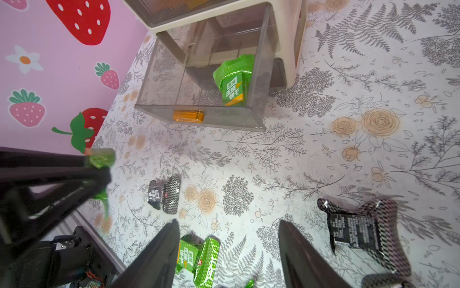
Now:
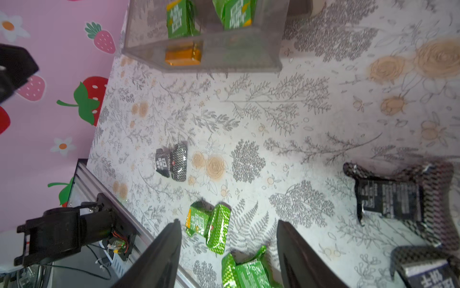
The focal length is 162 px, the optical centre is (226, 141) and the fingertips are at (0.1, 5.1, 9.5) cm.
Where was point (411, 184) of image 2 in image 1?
[368, 218]
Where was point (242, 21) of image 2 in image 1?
[236, 93]
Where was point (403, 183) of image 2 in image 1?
[362, 217]
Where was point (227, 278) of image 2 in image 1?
out of view
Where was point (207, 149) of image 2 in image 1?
[200, 182]
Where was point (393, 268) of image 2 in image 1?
out of view
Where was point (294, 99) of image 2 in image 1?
[277, 143]
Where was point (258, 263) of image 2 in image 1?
out of view
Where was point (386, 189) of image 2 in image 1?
[350, 222]
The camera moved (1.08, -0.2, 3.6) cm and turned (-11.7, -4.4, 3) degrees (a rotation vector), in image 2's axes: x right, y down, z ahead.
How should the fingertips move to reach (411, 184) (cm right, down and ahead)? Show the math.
Same point in image 1: (368, 218)
Lens distortion: small
Without the rotation = (368, 218) rotated by (11.7, 4.4, -3) degrees = (383, 177)
Parallax in x = 383 - 411 = -28 px
Pixels from centre = 383 - 226 = 157 px
Depth = (focal length * move right - pixels from centre * move ahead) / parallax = (162 * 1.08 - 157 * 3.6) / (-28) = (174.96 - 565.2) / (-28) = -390.24 / (-28) = 13.9 cm
Right of the camera: about 16.0 cm
Down from the camera: about 3.5 cm
Offset = (right, down, depth) - fingertips = (16.0, 3.5, 13.9) - (0.1, 5.1, 9.5) = (15.9, -1.6, 4.4) cm
If I closed now, would that point be between the fingertips? no
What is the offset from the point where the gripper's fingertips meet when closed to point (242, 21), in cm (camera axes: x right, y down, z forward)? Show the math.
Same point in image 1: (236, 93)
Lens distortion: small, but non-square pixels can throw off triangulation
Depth: about 15.4 cm
Right of the camera: about 1.5 cm
Down from the camera: about -10.7 cm
Offset = (right, down, depth) - fingertips = (1.5, -10.7, 15.4) - (0.1, 5.1, 9.5) = (1.4, -15.8, 5.9) cm
If I closed now, would that point be between the fingertips? no
